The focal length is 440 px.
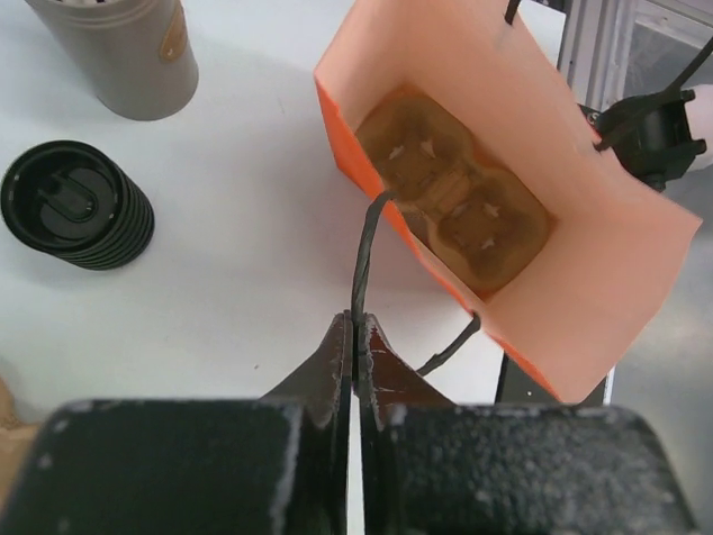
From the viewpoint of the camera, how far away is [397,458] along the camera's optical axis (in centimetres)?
3.4

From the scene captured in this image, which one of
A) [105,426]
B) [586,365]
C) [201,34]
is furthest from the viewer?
[201,34]

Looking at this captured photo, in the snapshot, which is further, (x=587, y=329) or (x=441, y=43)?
(x=441, y=43)

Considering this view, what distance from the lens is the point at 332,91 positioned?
229 mm

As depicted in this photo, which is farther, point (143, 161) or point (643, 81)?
point (643, 81)

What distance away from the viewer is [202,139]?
1.485 ft

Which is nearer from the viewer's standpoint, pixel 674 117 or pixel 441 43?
pixel 441 43

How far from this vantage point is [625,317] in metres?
0.214

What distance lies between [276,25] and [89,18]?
8.88 inches

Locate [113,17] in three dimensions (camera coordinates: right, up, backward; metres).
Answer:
(-0.174, 0.179, -0.314)

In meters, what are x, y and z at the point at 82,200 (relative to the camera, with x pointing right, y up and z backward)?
(-0.221, 0.054, -0.354)

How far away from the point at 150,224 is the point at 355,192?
205 millimetres

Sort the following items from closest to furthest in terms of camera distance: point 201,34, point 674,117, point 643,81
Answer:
point 674,117, point 201,34, point 643,81

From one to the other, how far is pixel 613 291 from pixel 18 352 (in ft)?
1.546

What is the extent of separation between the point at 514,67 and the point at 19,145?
0.450 m

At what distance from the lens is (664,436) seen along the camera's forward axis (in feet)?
1.594

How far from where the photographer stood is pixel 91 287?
41.1 cm

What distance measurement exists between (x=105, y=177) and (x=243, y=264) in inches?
5.59

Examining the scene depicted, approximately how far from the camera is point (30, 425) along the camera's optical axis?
0.336 m

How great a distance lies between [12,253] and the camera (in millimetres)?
404

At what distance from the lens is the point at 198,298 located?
42.6 centimetres

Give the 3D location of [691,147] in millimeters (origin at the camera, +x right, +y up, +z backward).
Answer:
(278, 100, -360)

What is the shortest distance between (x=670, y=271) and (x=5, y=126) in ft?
1.802
